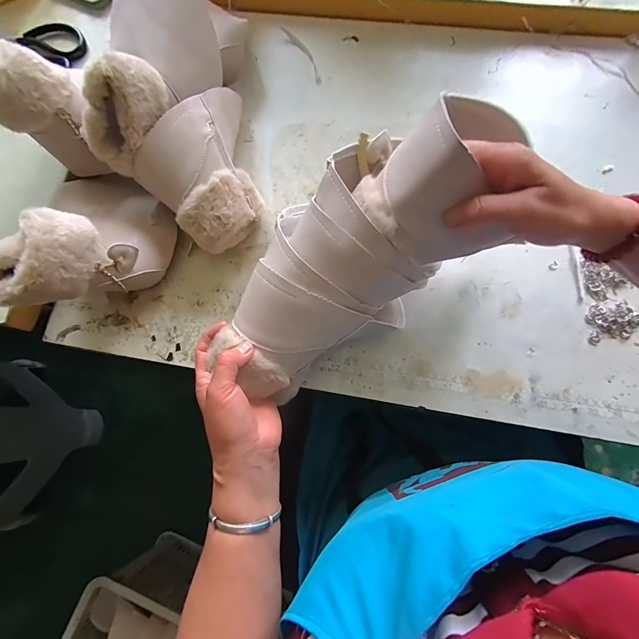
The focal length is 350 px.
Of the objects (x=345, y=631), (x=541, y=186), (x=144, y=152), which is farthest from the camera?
(x=144, y=152)

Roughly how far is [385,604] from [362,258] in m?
0.233

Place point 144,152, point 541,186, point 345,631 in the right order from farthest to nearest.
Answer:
point 144,152 → point 541,186 → point 345,631

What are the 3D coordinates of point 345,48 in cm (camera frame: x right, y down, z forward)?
(3.9, -39.5, 51.0)

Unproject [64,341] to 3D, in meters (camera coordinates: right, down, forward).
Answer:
(-0.314, 0.027, 0.431)

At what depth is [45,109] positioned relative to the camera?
1.157 ft

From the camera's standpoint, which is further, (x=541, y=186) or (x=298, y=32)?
(x=298, y=32)

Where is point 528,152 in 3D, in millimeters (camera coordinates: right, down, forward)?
(143, -114, 239)

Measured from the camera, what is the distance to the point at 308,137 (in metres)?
0.479

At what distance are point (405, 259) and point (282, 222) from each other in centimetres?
14.6

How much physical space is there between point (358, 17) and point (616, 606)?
68.2 centimetres

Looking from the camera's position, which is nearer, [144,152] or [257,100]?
[144,152]

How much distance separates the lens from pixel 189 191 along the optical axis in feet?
1.239

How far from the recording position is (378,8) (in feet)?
1.661

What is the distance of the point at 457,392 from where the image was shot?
389mm

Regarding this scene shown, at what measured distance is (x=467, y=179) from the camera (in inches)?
10.14

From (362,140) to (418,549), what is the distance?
1.067 feet

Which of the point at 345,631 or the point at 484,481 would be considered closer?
the point at 345,631

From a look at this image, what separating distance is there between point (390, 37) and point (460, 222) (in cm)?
41.8

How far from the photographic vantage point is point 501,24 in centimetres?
49.5

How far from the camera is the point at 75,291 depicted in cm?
34.7

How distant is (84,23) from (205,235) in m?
0.406

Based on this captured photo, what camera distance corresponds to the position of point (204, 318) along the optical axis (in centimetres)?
42.7
